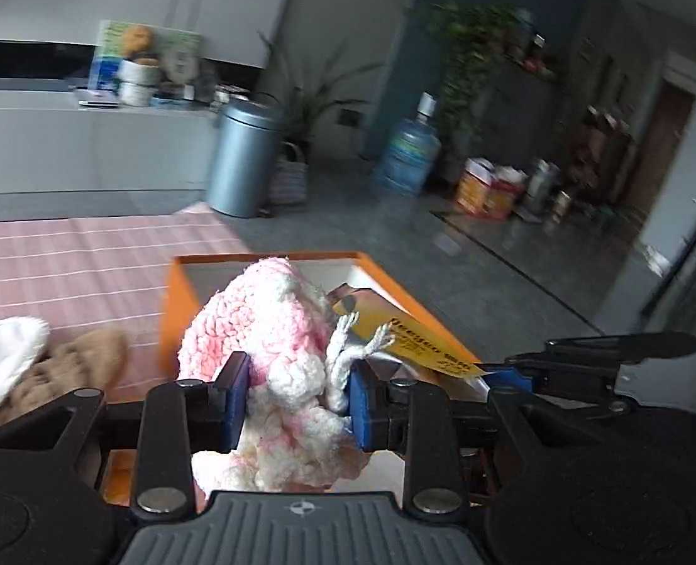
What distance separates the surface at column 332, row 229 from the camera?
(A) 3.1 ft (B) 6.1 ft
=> B
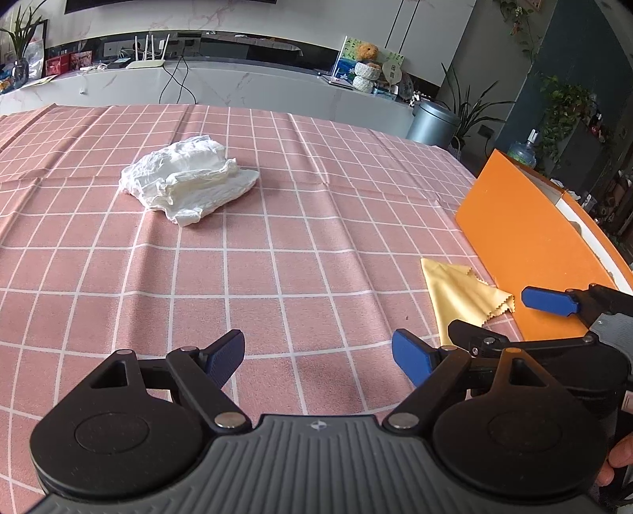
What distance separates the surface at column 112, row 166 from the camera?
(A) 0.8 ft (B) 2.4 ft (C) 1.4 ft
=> A
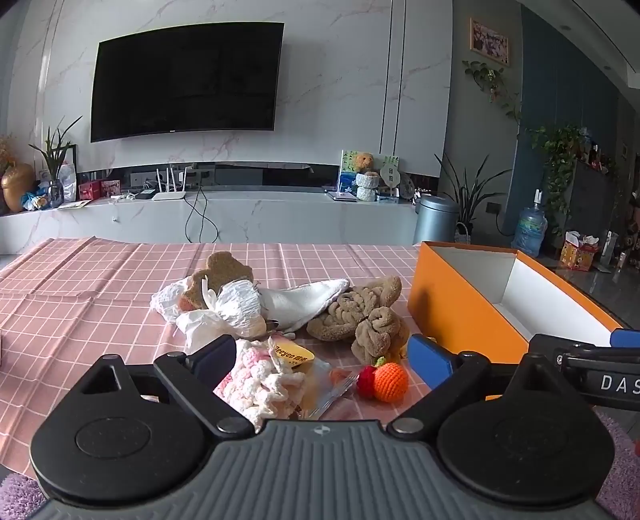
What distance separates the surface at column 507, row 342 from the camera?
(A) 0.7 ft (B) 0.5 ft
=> A
